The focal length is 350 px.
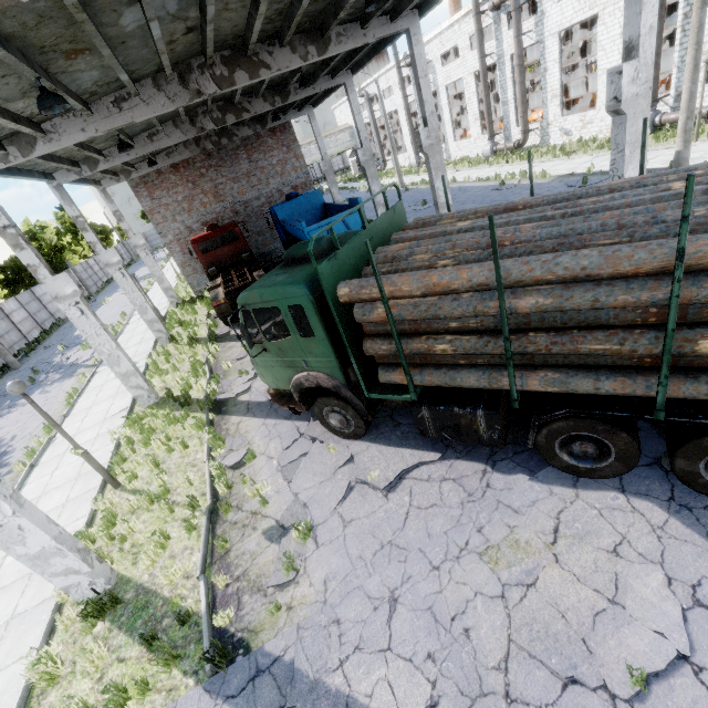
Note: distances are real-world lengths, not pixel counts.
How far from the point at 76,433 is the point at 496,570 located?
14096mm

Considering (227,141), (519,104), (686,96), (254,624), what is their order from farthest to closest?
(519,104)
(227,141)
(686,96)
(254,624)

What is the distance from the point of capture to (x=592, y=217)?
432 cm

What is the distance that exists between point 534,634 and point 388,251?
5361 mm

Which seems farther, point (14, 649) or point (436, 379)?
point (14, 649)

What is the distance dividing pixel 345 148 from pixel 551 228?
64221mm

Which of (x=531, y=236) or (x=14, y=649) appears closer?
(x=531, y=236)

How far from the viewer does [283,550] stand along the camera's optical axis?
19.6 feet

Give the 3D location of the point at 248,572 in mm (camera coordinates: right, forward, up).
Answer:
(-1761, 5902, -3643)

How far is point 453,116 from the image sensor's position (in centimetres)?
3775

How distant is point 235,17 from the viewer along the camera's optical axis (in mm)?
8117

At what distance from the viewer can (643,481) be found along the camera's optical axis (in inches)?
200

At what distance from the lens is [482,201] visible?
814 inches

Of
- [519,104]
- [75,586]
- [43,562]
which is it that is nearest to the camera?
[43,562]

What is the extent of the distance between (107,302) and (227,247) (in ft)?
74.0

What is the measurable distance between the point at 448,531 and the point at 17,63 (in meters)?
9.96

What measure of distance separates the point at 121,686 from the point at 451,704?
178 inches

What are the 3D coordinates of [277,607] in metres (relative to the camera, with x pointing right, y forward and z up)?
(-1.13, 5.19, -3.72)

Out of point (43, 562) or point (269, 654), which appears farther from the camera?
point (43, 562)

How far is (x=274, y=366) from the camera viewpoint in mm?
7230

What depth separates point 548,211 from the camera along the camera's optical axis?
5.07 m

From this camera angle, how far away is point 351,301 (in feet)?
16.8

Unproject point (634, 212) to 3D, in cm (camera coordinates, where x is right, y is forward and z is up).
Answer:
(324, 409, 163)
